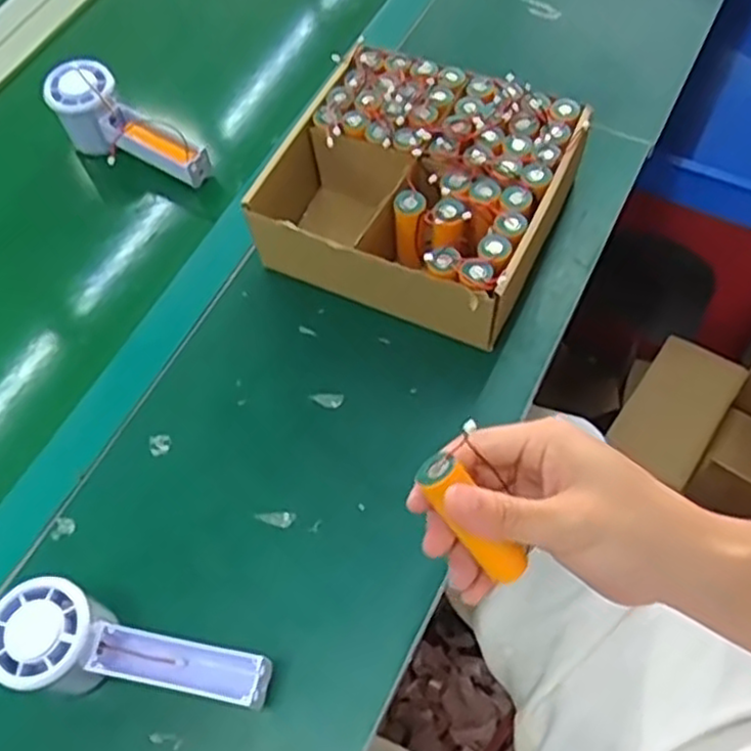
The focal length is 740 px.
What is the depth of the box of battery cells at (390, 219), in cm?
54.4
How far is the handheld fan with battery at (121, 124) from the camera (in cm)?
63.0
